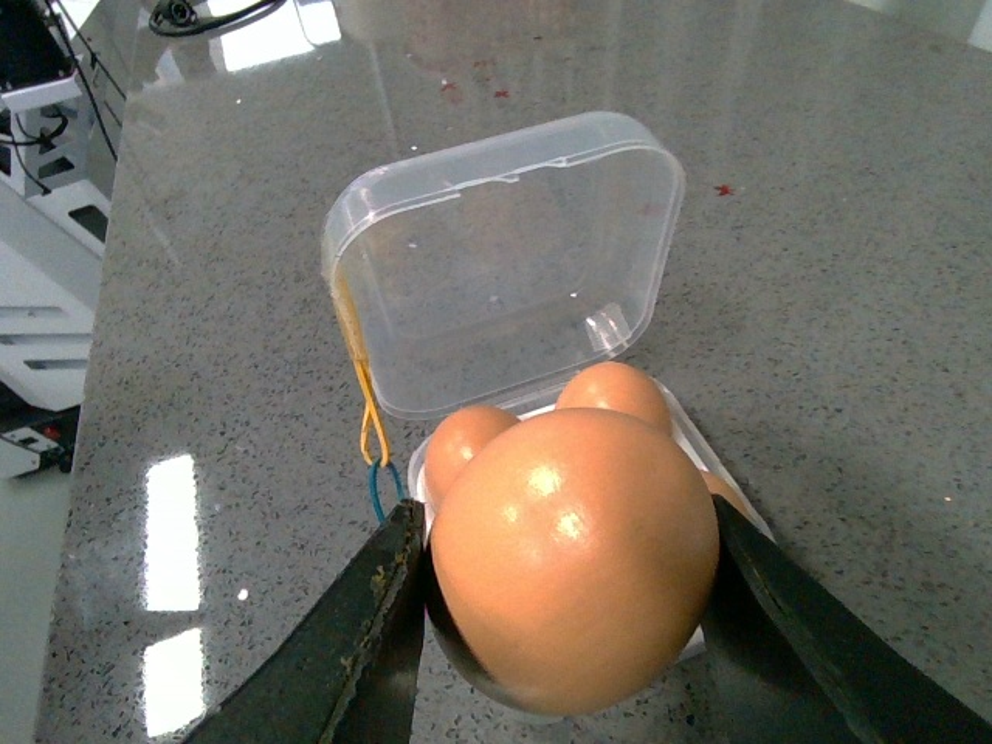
Width of the egg at pixel column 577, row 543 greater than 60 millimetres? Yes or no? no
Range to the egg at pixel column 577, row 543, in mm? 75 millimetres
